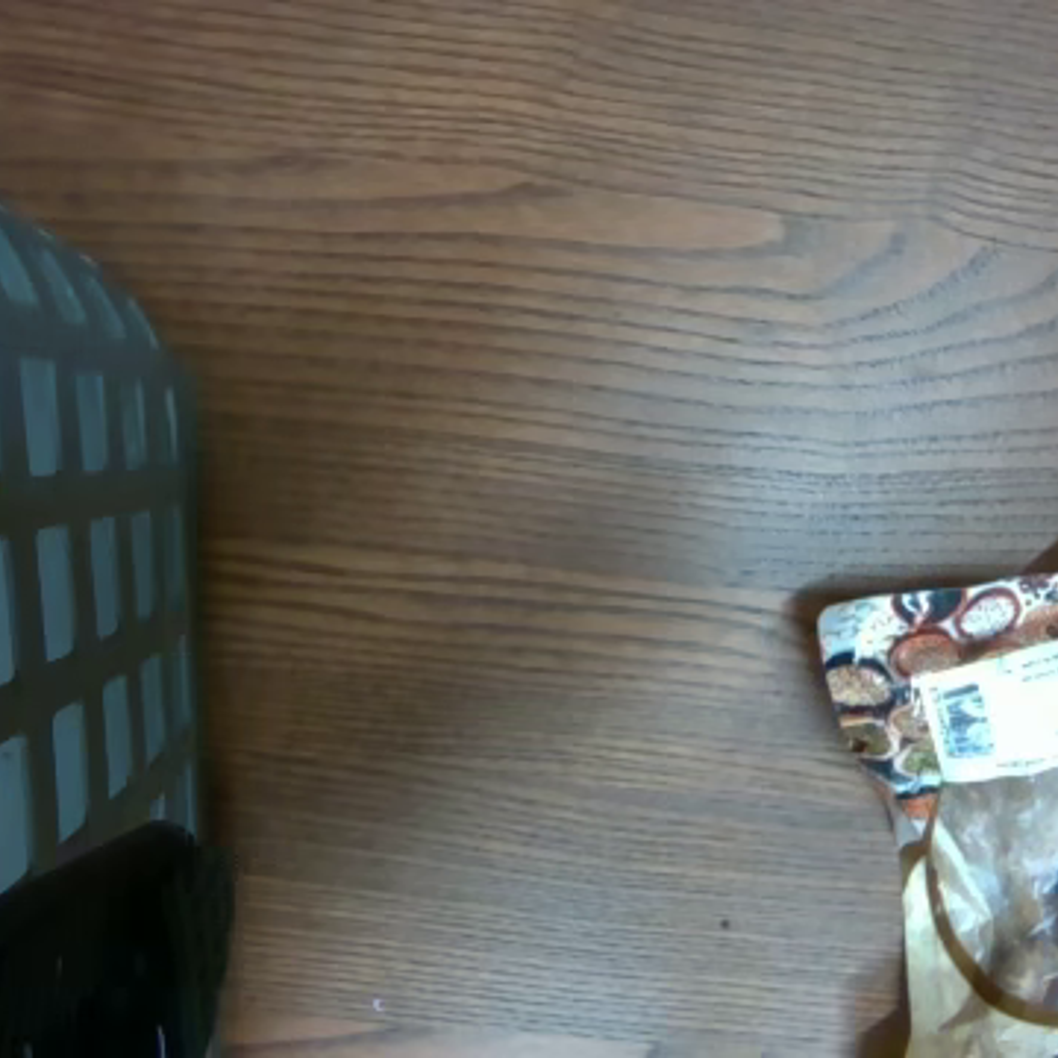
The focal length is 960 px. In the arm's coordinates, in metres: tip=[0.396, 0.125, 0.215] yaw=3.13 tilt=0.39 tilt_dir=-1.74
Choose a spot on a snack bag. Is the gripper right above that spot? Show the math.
Snack bag: at (1050, 700)
Where the gripper would land: (626, 589)
Gap right in the picture ≈ 0.127 m
Gap up in the picture ≈ -0.030 m
Picture right, in the arm's axes = (cos(yaw), sin(yaw)) = (cos(3.13), sin(3.13)) = (-1.000, 0.012)
Picture up, in the arm's axes = (-sin(yaw), cos(yaw)) = (-0.012, -1.000)
Move = gap right · picture right + gap up · picture up = 0.127 · (-1.000, 0.012) + (-0.030) · (-0.012, -1.000) = (-0.127, 0.032) m
New position = tip + move = (0.396, 0.125) + (-0.127, 0.032) = (0.269, 0.157) m
Distance to move = √((-0.127)² + 0.032²) = 0.131 m
Lined up (within 0.02 m)? 0.131 ≥ 0.02, so no
